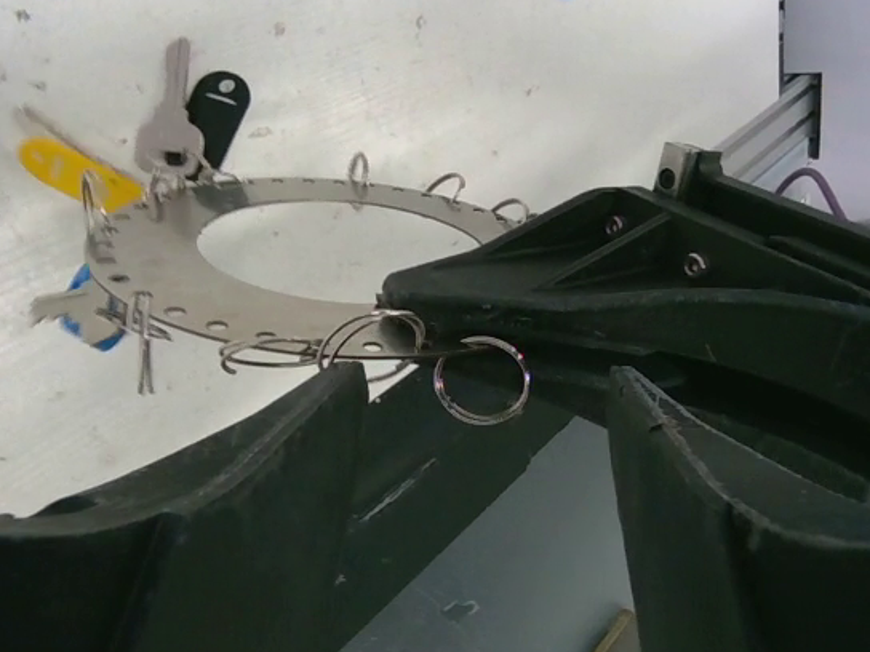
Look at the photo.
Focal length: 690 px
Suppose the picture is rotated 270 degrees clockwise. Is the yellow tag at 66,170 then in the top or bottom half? bottom
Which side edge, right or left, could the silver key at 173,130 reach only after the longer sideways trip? right
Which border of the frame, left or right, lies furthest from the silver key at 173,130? right
